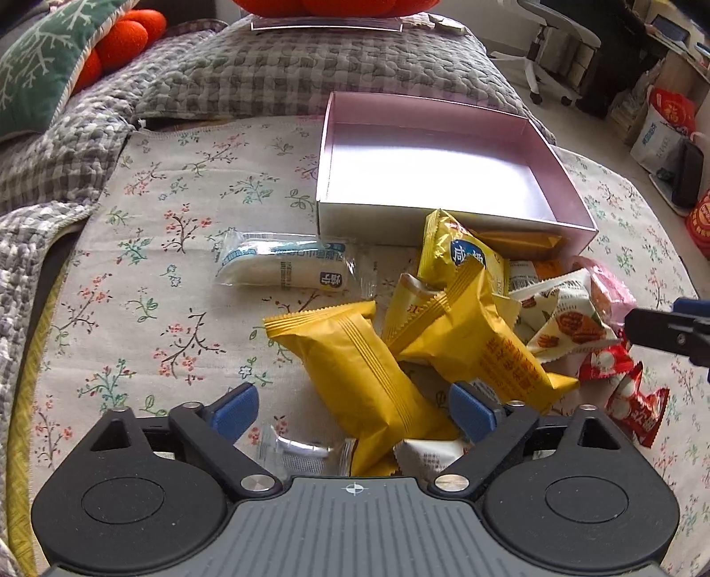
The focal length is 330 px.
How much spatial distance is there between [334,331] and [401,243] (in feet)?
0.37

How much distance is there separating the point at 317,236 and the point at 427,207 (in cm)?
8.4

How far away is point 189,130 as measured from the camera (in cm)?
32.9

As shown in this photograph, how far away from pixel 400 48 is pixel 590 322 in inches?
16.02

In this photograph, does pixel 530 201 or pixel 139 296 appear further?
pixel 530 201

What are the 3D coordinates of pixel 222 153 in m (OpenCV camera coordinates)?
(-0.146, -0.168, 0.312)

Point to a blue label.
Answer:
(461, 255)

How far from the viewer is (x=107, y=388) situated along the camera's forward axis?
0.609ft

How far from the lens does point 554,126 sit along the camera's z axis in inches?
42.87

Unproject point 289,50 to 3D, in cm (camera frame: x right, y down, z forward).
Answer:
(-8.6, -33.1, 32.6)

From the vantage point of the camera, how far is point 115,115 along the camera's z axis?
28.8 centimetres

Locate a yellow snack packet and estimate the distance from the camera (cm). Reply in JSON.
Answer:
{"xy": [359, 377], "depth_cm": 16.9}

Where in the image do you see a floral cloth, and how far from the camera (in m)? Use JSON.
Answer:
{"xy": [177, 213], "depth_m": 0.268}

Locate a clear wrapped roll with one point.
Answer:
(284, 266)

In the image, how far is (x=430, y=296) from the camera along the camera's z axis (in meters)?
0.20

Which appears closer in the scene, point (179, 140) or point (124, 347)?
point (124, 347)

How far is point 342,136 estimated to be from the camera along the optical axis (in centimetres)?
33.3

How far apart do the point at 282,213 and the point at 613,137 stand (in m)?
1.87

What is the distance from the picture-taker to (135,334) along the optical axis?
0.686 feet

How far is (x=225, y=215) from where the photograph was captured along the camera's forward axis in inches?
10.60

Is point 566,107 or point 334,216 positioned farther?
point 566,107
